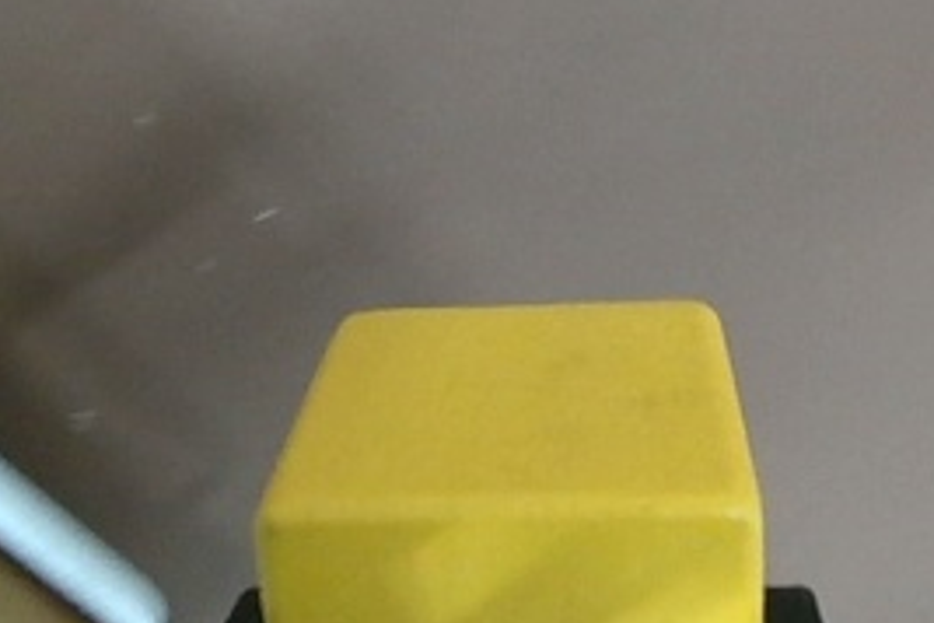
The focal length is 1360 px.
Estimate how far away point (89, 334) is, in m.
0.522
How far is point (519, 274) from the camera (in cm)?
52.3
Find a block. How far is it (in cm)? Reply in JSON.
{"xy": [512, 519], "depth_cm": 13.3}
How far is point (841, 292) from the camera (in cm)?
53.7
